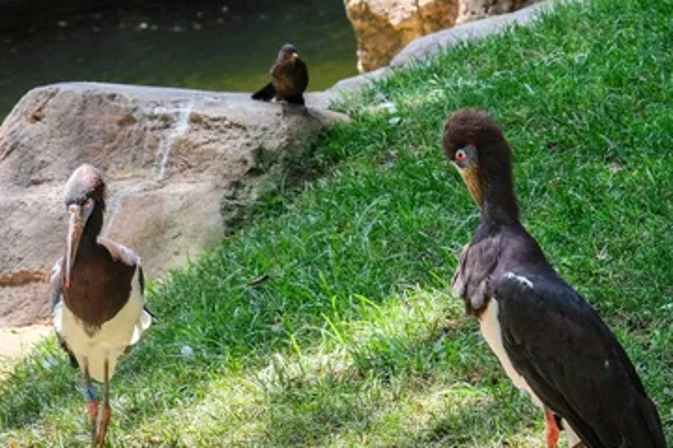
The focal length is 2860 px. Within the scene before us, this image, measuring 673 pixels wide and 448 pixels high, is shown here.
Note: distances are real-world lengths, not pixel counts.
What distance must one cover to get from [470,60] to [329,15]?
62.8 feet

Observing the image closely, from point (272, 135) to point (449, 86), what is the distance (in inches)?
43.6

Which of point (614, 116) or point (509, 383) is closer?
point (509, 383)

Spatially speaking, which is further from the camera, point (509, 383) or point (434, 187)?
point (434, 187)

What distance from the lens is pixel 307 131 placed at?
1577 cm

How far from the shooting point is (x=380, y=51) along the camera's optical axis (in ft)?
82.3

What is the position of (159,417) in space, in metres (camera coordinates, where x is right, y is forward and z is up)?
(-0.71, 11.41, -0.77)

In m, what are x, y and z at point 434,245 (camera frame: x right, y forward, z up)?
(0.43, 12.60, -0.09)

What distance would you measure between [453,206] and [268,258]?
0.90 m

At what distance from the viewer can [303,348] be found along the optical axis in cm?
1167

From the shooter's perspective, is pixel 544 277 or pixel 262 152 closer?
pixel 544 277

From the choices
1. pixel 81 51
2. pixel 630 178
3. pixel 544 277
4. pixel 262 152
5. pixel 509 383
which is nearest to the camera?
pixel 544 277

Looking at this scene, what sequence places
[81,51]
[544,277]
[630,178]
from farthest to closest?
[81,51]
[630,178]
[544,277]

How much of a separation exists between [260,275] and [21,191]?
10.3 feet

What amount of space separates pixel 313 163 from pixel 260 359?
3.89 m

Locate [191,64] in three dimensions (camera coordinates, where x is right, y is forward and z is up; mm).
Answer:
(-1622, 32004, 1790)

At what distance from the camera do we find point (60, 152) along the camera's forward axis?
16033 mm

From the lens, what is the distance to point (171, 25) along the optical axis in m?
35.5

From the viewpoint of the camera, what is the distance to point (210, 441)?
10697 mm

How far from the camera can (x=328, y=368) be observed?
36.8 feet

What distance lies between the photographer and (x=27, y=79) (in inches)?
1248

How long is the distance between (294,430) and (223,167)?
499 cm

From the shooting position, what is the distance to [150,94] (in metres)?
16.2
